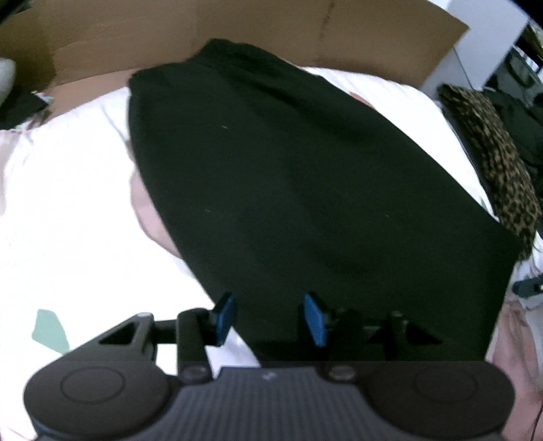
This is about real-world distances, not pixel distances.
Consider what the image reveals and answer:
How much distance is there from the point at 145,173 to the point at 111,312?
0.414 feet

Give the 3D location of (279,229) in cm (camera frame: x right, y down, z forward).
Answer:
(0.7, -0.5, 19.9)

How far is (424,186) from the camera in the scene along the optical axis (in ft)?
0.77

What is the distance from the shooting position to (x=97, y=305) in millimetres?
169

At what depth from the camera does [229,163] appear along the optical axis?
0.22m

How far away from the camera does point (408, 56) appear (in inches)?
11.80

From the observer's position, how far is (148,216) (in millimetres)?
205

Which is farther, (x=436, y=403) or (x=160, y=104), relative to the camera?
(x=160, y=104)

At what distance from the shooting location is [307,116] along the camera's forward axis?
0.833 feet

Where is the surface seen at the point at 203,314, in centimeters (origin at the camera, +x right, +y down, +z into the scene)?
(-2.8, 3.4, 10.0)

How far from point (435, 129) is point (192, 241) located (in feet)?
1.28

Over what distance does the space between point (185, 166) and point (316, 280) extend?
14.9cm

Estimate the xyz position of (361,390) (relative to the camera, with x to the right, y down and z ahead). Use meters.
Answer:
(0.022, 0.037, 0.049)

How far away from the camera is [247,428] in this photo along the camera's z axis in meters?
0.04

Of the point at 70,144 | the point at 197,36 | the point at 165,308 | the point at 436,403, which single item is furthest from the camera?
the point at 197,36

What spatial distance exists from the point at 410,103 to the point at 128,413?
472 millimetres

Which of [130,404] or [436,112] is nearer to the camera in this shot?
[130,404]

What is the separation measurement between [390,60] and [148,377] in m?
0.50

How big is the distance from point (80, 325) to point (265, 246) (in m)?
0.18

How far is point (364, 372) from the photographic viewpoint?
0.06 m

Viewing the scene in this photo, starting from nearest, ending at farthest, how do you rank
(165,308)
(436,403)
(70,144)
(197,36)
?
(436,403) → (165,308) → (70,144) → (197,36)

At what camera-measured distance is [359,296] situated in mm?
188

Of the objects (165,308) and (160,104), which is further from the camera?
(160,104)
